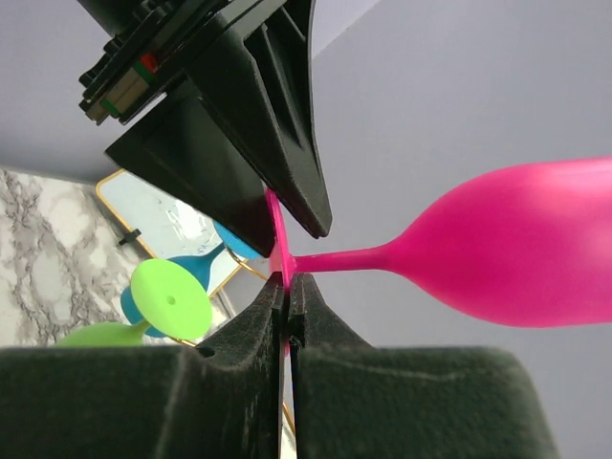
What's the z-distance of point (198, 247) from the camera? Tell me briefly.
Looks like 30.1 in.
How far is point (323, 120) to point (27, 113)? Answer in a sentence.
The distance is about 20.6 in.
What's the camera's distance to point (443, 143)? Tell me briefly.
Estimated at 28.2 in.
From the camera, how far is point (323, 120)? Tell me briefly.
Close to 31.8 in.
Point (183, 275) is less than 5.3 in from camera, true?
no
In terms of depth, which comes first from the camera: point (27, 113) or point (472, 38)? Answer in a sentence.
It looks like point (27, 113) is nearer.
